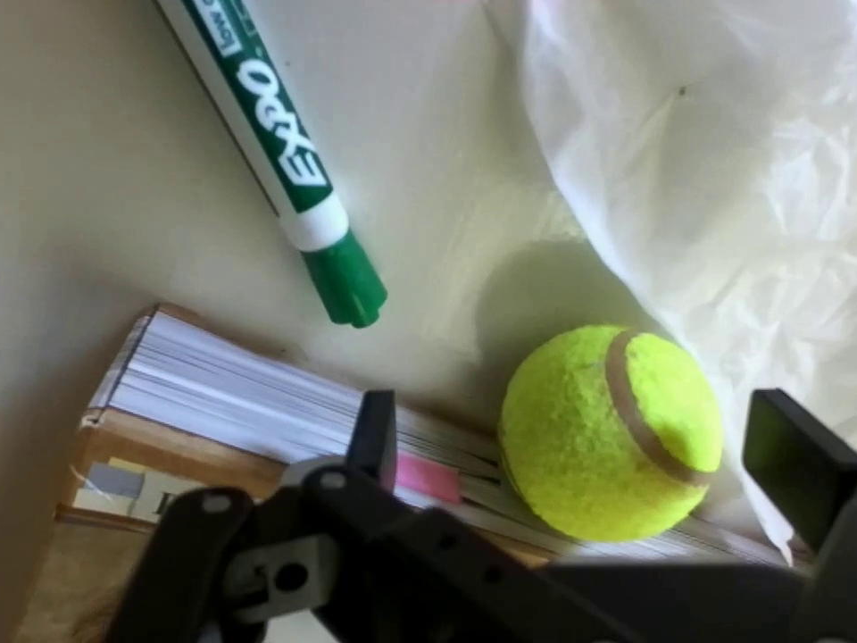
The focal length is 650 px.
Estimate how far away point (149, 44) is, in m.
0.157
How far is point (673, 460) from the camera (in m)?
0.170
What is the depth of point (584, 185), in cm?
17.4
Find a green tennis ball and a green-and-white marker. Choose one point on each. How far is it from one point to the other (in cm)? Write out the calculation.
Green tennis ball: pixel (603, 432), depth ≈ 16.8 cm
Green-and-white marker: pixel (277, 134), depth ≈ 15.5 cm
Gap in the image plane ≈ 10.8 cm
Depth gap = 16.8 - 15.5 = 1.3 cm
Total distance = sqrt(gap in the image plane^2 + depth gap^2) = sqrt(10.8^2 + 1.3^2) = 10.9 cm
